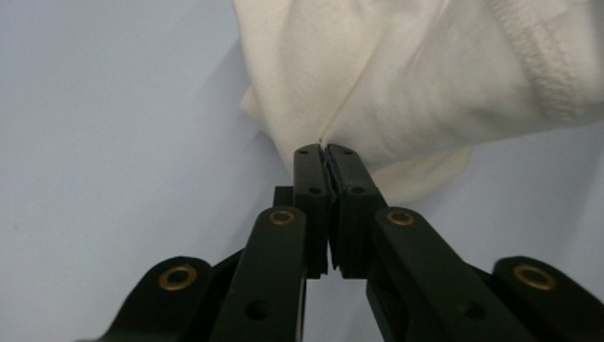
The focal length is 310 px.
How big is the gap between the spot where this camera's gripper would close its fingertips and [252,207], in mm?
42

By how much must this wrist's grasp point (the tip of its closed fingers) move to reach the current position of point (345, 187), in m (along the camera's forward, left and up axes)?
(-0.026, -0.002, -0.002)

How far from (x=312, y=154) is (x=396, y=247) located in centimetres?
4.5

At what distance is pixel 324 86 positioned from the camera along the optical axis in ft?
0.34

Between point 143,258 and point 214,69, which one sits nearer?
point 143,258

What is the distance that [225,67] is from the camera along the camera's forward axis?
16.1 cm

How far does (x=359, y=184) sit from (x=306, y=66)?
0.147ft

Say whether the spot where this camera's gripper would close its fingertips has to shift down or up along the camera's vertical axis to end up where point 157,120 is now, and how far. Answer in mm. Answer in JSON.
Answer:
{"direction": "up", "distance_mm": 27}

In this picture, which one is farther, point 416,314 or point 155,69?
point 155,69

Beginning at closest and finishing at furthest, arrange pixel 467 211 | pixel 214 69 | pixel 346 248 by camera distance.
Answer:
pixel 346 248 < pixel 467 211 < pixel 214 69

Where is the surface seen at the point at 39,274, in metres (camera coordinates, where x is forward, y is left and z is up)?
(0.132, 0.113, -0.044)

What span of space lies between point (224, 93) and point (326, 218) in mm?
101

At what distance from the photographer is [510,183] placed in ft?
0.43

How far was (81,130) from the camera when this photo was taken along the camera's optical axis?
0.15 m

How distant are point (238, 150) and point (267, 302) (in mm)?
101

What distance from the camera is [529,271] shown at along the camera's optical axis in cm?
6.0

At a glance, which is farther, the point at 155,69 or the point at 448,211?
the point at 155,69

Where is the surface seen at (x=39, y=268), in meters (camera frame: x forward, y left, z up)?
(0.133, 0.114, -0.042)

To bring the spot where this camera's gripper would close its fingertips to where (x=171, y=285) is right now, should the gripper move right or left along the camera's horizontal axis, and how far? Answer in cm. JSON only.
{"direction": "left", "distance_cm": 3.5}

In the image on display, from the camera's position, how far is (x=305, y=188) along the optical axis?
0.08m

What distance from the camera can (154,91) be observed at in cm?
16.0

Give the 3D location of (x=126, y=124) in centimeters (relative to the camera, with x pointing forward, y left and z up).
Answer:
(15.4, 8.8, 2.3)

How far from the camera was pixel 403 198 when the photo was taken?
11.5cm

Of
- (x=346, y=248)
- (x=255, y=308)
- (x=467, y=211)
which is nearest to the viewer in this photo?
(x=255, y=308)

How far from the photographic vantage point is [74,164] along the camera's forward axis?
14.9cm

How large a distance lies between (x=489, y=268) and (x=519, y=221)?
24 millimetres
